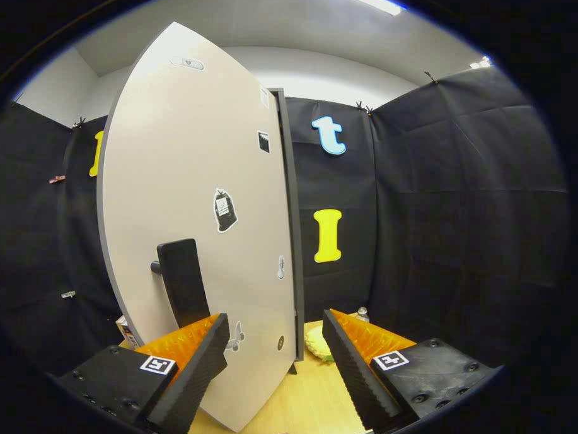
Query: distance from camera to point (x=336, y=227)?
Result: 102.4 centimetres
Query: distance from camera to point (x=179, y=347)?
Result: 7.6 centimetres
Query: distance from camera to point (x=311, y=181)?
Result: 99.3 centimetres
